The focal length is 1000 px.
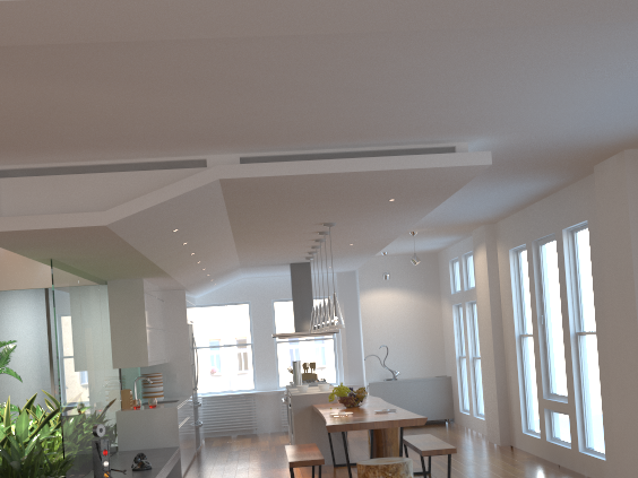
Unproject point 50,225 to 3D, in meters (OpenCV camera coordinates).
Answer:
(-1.70, -0.08, 6.47)

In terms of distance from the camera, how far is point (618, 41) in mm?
4608

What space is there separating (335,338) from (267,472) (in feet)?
18.2

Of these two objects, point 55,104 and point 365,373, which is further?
point 365,373

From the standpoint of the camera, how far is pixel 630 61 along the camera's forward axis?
16.3 ft

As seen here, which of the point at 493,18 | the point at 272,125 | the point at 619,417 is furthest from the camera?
the point at 619,417

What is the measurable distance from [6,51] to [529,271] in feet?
24.6

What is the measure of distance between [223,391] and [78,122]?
11.2 meters

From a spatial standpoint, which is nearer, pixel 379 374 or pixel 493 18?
pixel 493 18

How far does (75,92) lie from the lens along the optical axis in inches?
194

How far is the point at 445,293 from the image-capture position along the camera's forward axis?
15.7m

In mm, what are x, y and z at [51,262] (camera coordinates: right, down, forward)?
(-2189, 201, 8340)

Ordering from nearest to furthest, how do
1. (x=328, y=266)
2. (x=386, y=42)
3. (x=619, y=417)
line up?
(x=386, y=42)
(x=619, y=417)
(x=328, y=266)

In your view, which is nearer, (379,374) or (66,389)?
(66,389)

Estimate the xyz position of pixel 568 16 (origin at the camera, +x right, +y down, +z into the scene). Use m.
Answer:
(0.97, -0.86, 3.93)

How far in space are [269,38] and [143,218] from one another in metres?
2.83

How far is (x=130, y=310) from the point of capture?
442 inches

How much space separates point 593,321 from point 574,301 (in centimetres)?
40

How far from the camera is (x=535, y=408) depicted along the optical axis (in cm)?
1105

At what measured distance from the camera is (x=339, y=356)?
16383mm

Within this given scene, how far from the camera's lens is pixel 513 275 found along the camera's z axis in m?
11.5

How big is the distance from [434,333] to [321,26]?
1244 cm

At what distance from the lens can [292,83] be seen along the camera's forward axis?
500cm
